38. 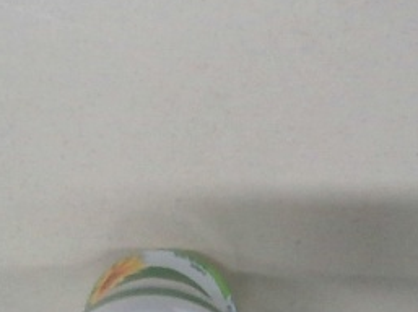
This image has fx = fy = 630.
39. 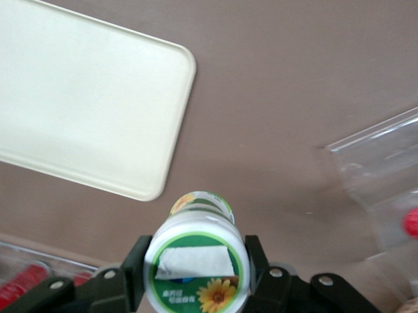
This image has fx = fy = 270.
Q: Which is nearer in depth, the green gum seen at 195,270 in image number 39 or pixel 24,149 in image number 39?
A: It looks like the green gum seen at 195,270 in image number 39 is nearer.
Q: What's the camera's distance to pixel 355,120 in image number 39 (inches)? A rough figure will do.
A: Roughly 18 in.
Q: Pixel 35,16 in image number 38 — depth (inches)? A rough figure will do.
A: I'd say 9 in.
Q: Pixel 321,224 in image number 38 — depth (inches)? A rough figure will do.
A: The camera is 9 in from pixel 321,224 in image number 38.
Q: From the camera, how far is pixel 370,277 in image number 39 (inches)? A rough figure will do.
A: 20 in, roughly.
